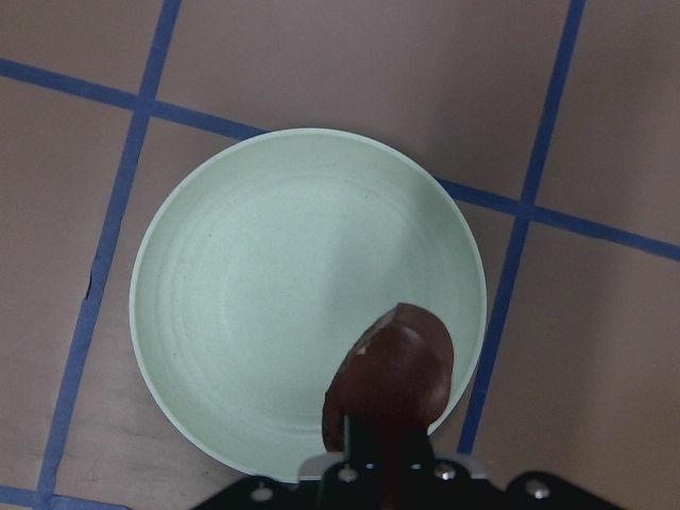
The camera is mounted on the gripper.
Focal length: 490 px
How far does the camera sit from pixel [543, 234]?
About 314 mm
What distance separates pixel [115, 439] from the camera?
About 292 mm
Find the distance between pixel [596, 192] and the camera.
About 317 mm
Tell me the distance between pixel [102, 55] and pixel [128, 385].
About 194 mm
What is the distance between the camera and pixel [102, 55]?
About 287 mm
Does the camera see pixel [380, 333] from a shorter distance than pixel [198, 342]? Reply YES or NO.
YES
Less than 500 mm from the camera: is that where pixel [128, 385] is? Reply YES or NO.
YES
